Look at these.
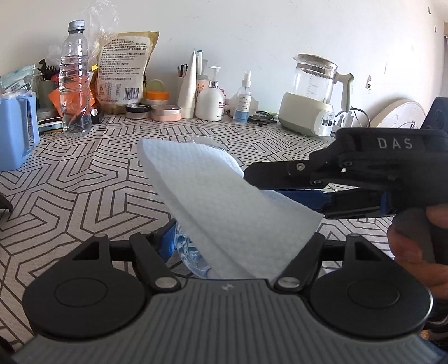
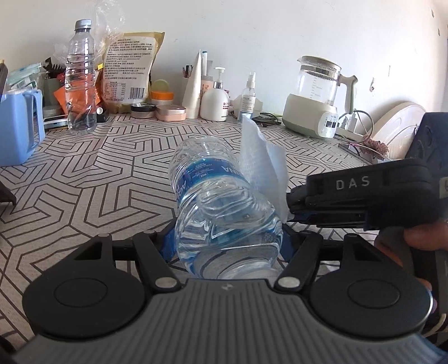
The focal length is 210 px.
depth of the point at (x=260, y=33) 60.0 cm
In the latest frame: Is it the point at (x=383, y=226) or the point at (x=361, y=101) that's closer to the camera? The point at (x=383, y=226)
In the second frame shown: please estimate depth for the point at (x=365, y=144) 61.5 cm
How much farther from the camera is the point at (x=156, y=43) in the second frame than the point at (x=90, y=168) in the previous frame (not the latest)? 21.7 cm
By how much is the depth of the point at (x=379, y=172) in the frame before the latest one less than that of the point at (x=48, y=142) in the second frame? 18.2 cm
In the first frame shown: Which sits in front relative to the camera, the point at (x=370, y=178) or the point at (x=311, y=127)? The point at (x=370, y=178)
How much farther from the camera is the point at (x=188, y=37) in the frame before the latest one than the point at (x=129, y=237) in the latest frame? 40.7 cm
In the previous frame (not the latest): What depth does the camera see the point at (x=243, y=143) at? 40.8 cm
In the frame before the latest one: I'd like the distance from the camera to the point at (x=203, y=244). 10.3 cm
